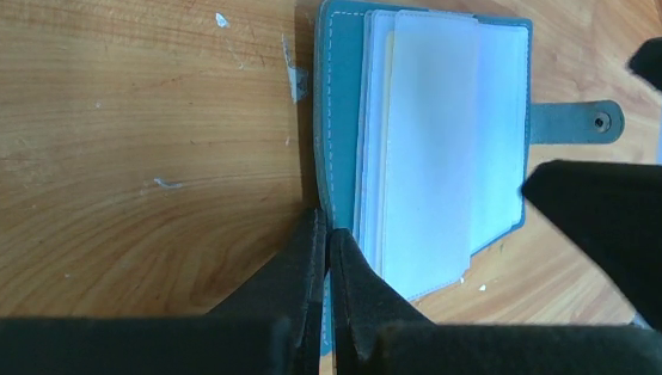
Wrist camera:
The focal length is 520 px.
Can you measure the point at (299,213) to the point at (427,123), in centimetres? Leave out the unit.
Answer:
5.5
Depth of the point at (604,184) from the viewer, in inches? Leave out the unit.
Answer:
4.5
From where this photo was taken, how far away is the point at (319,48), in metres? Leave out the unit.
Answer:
0.139
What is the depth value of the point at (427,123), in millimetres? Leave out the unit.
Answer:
171
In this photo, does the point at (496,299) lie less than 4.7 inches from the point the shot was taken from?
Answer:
no
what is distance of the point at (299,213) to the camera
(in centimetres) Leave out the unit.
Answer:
15.0
